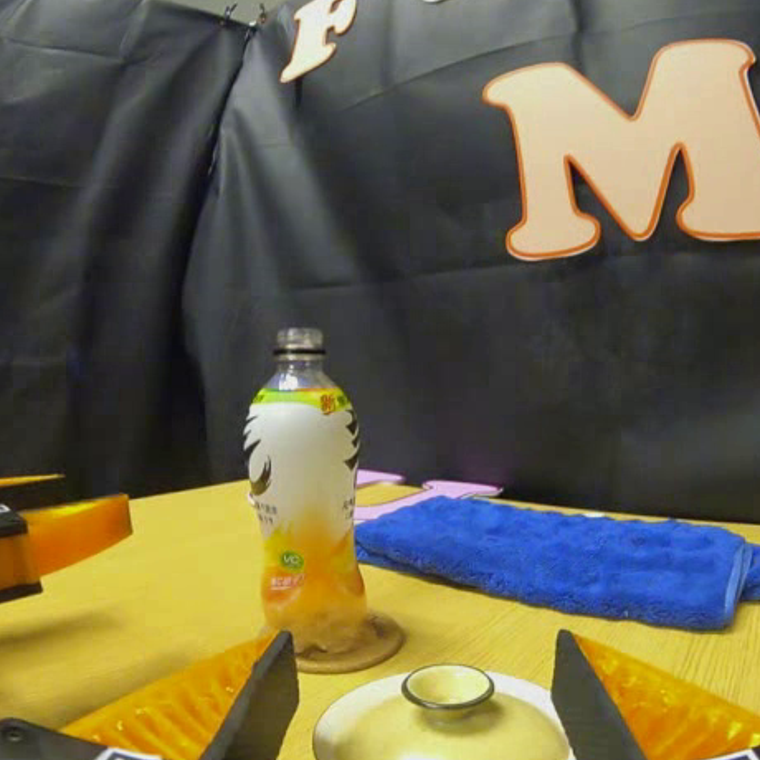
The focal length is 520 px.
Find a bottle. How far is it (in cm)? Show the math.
Position in the image: (299, 437)
Edge pixels: (252, 495), (354, 489)
Apparent size = sqrt((354 - 252)^2 + (495 - 489)^2) = 102 px
Actual size: about 5.8 cm
Depth = focal length * actual size / apparent size = 520 * 5.8 / 102 = 29.6 cm
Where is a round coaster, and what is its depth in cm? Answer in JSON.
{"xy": [351, 660], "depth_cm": 29.7}
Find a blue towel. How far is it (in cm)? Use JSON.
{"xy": [660, 572], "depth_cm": 36.1}
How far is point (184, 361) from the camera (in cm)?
112.6
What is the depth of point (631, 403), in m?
0.654
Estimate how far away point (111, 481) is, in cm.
98.3
